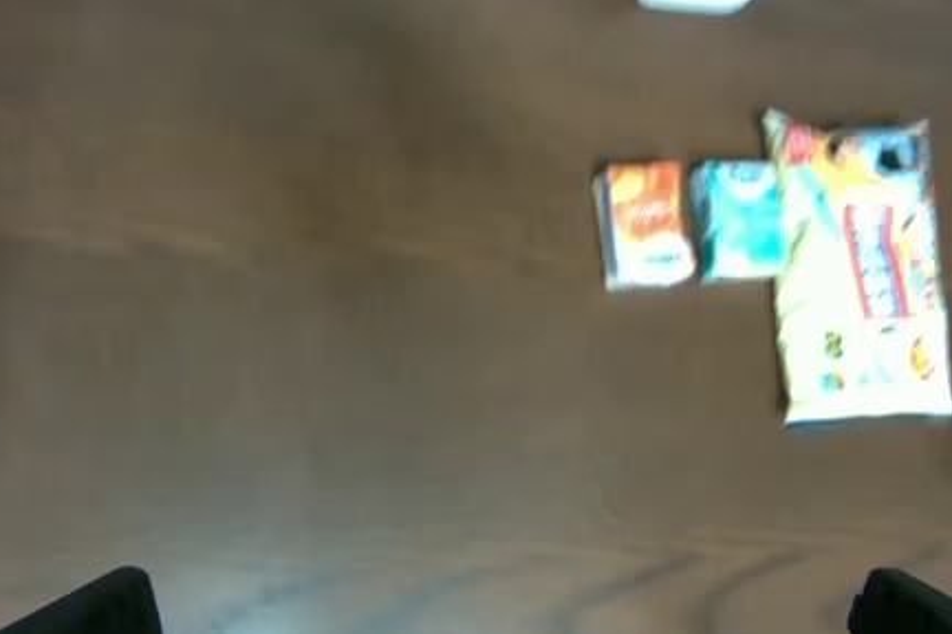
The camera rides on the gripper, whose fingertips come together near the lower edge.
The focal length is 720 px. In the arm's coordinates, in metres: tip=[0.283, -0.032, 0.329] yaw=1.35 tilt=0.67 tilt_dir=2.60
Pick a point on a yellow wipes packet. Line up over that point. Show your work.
Yellow wipes packet: pixel (862, 315)
Going straight down, the gripper lands at: (353, 509)
Gap right in the image ≈ 0.315 m
Gap up in the image ≈ 0.125 m
Image right, in the arm's axes = (cos(yaw), sin(yaw)) = (cos(1.35), sin(1.35)) = (0.219, 0.976)
Image up, in the arm's axes = (-sin(yaw), cos(yaw)) = (-0.976, 0.219)
Move = gap right * image right + gap up * image up = 0.315 * (0.219, 0.976) + 0.125 * (-0.976, 0.219) = (-0.053, 0.335) m
Target = tip + move = (0.283, -0.032) + (-0.053, 0.335) = (0.230, 0.303) m
Length of the move = sqrt((-0.053)^2 + 0.335^2) = 0.339 m
Lined up to begin with (within 0.02 m)? 0.339 >= 0.02, so no
